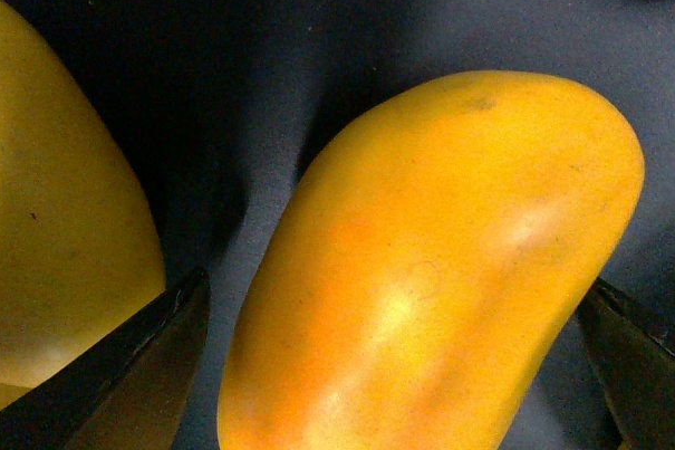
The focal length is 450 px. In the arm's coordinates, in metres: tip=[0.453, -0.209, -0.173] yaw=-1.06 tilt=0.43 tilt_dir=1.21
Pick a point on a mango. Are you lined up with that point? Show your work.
Mango: pixel (444, 271)
Going straight down, the gripper lands at: (389, 287)
Offset right in the image: about 0.014 m
Offset up in the image: about 0.016 m
Image right, in the arm's axes = (cos(yaw), sin(yaw)) = (cos(-1.06), sin(-1.06)) = (0.489, -0.872)
Image up, in the arm's axes = (-sin(yaw), cos(yaw)) = (0.872, 0.489)
Move = offset right * image right + offset up * image up = 0.014 * (0.489, -0.872) + 0.016 * (0.872, 0.489) = (0.021, -0.004) m
Goal = tip + move = (0.453, -0.209) + (0.021, -0.004) = (0.474, -0.213) m
Distance to move = sqrt(0.021^2 + (-0.004)^2) = 0.021 m
Lined up (within 0.02 m)? 0.021 >= 0.02, so no
